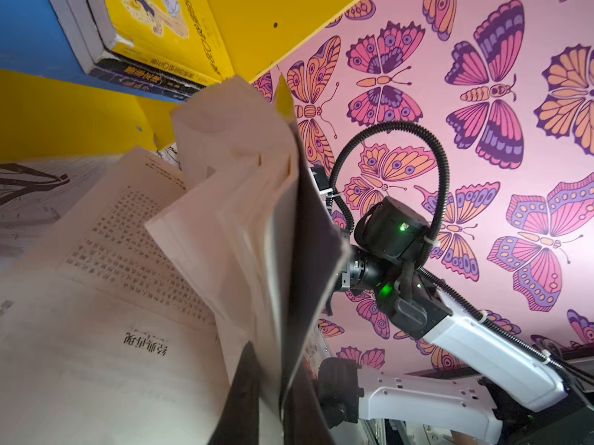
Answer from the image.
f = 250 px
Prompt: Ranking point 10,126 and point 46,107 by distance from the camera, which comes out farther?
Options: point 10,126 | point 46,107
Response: point 46,107

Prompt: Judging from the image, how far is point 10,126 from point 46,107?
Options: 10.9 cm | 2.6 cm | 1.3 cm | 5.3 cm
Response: 5.3 cm

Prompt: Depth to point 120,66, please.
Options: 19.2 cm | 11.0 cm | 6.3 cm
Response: 19.2 cm

